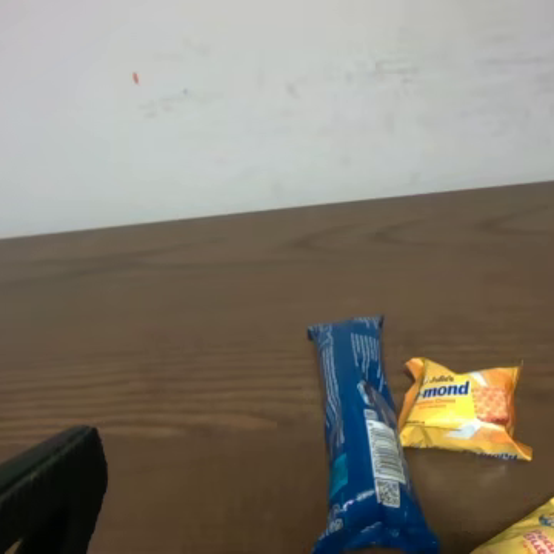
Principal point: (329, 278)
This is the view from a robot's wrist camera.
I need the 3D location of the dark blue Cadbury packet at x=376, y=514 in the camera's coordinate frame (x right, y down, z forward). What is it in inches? 0.8, 4.2, 8.8
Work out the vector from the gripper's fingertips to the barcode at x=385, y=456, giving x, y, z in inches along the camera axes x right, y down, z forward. 1.1, 2.1, 5.8
